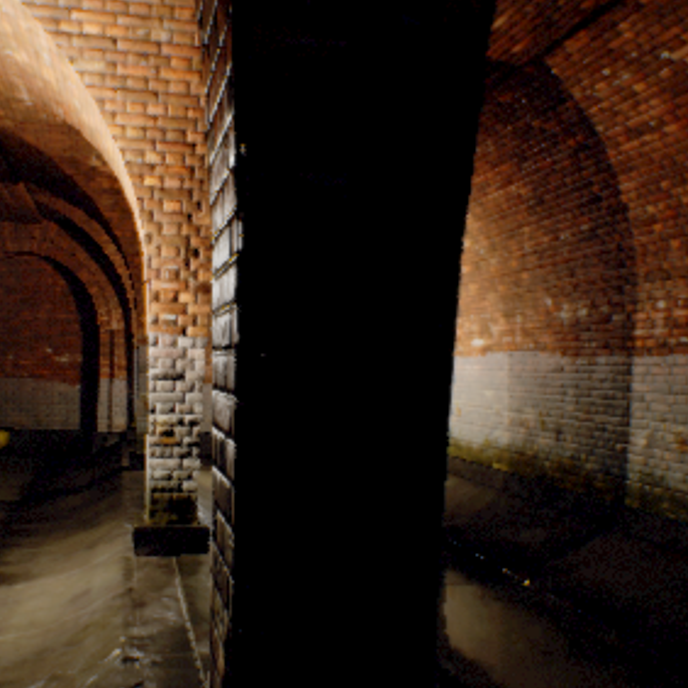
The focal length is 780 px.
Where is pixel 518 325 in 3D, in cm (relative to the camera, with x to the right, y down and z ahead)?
(226, -22, 1077)

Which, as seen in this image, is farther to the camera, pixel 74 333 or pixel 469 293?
pixel 74 333

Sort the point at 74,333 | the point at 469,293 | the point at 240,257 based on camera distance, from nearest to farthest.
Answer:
the point at 240,257 → the point at 469,293 → the point at 74,333

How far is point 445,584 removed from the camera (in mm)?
7629

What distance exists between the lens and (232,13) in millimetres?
1508

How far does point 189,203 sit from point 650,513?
17.9 feet

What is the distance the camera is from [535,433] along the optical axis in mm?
10307

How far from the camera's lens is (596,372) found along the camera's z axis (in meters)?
9.10

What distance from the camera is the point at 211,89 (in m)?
1.88

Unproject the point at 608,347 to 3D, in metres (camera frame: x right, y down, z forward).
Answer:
(2.83, 0.07, 8.89)

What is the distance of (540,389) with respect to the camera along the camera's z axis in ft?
33.6

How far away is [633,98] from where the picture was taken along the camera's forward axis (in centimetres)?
715

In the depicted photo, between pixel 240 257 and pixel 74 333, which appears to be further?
pixel 74 333

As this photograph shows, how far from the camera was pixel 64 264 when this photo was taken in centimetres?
1545

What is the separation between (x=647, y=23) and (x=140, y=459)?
8151mm

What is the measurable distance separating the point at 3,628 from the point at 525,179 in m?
7.18

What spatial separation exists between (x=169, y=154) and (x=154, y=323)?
4.42ft

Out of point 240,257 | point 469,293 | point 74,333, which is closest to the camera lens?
point 240,257

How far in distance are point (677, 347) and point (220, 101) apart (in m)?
7.06

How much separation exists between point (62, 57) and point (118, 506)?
4770mm

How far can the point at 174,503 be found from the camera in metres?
6.36

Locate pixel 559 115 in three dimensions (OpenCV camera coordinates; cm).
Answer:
(203, -219, 794)
